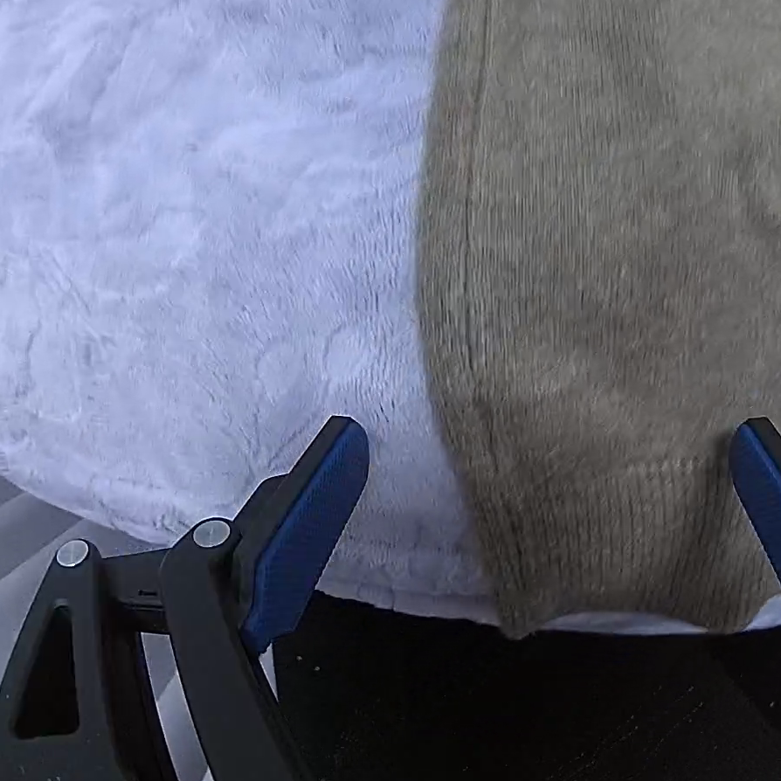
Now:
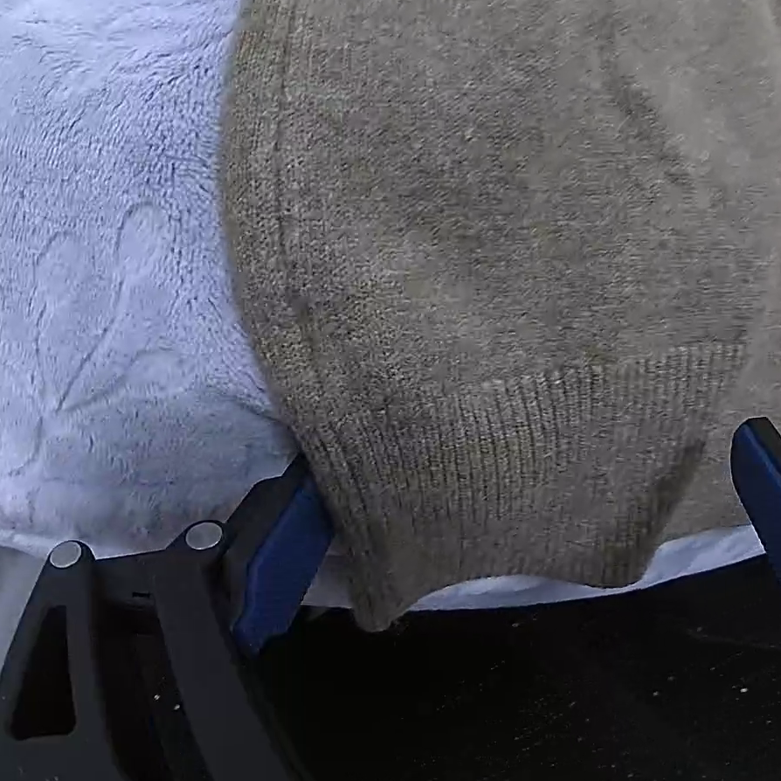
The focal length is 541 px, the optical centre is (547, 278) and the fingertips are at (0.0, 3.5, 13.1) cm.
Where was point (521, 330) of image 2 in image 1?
[663, 426]
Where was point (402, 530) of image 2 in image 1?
[549, 575]
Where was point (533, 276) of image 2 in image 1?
[677, 383]
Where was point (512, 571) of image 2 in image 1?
[638, 610]
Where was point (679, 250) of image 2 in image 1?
out of view
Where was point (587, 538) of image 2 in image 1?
[705, 590]
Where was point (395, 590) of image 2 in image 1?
[535, 615]
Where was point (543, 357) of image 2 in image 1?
[680, 448]
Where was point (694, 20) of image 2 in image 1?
out of view
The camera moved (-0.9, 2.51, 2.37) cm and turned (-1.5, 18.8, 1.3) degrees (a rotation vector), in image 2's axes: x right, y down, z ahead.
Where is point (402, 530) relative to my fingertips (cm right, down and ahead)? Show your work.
In image 1: (549, 575)
Lens distortion: too large to triangulate
Depth ≈ 11.1 cm
Right of the camera ≈ -3.3 cm
Down from the camera ≈ 5.8 cm
Offset = (right, down, depth) − fingertips = (-3.3, 5.8, 11.1) − (0.0, 3.5, 13.1) = (-3.3, 2.3, -2.0) cm
If I closed now, would that point be between the fingertips? maybe
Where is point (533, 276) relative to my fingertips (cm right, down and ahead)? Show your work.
In image 1: (677, 383)
Lens distortion: small
With the camera's turn undone = (677, 383) rotated by (1.5, -18.8, -1.3) degrees = (499, 365)
Disparity in y = 365 − 276 = 89 px
Pixels from centre = 365 − 278 = 87 px
Depth = (focal length × move down − pixels from centre × move ahead) ÷ disparity = (541 × 2.51 − 87 × 2.37) ÷ 89 = (1357.91 − 206.19) ÷ 89 = 1151.72 ÷ 89 = 12.9 cm
Right of the camera = (x − centre x) × depth ÷ focal length = (533 − 547) × 12.9 ÷ 541 = -0.3 cm
Down from the camera = (y − centre y) × depth ÷ focal length = (276 − 278) × 12.9 ÷ 541 = 0.0 cm
Offset = (right, down, depth) − fingertips = (-0.3, 0.0, 12.9) − (0.0, 3.5, 13.1) = (-0.3, -3.5, -0.2) cm
If I closed now, would that point be between the fingertips? no
